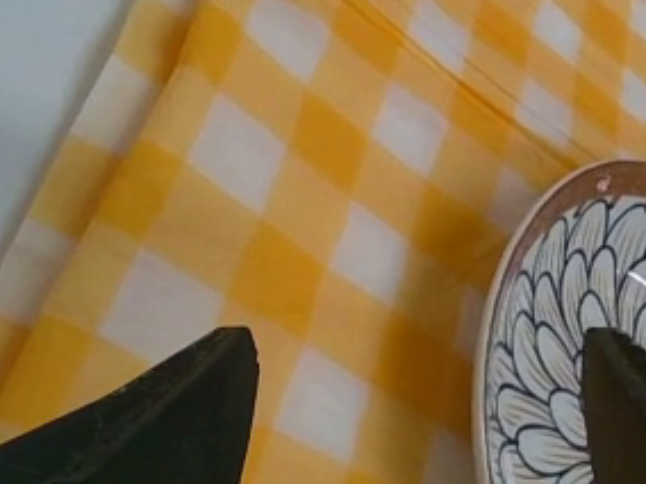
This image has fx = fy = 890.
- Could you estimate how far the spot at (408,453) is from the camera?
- About 25.7 centimetres.
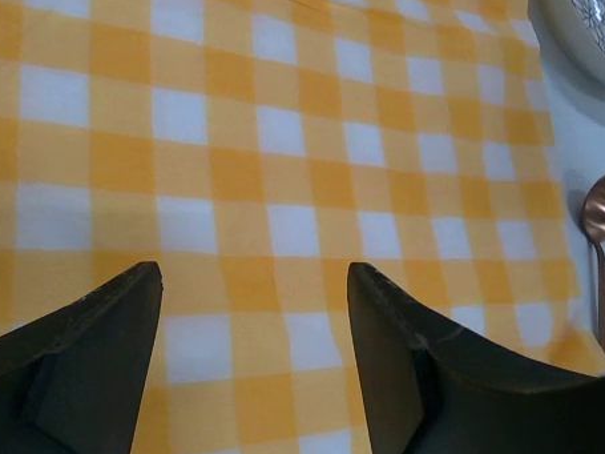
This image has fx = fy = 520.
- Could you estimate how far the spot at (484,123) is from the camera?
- About 33.7 centimetres.
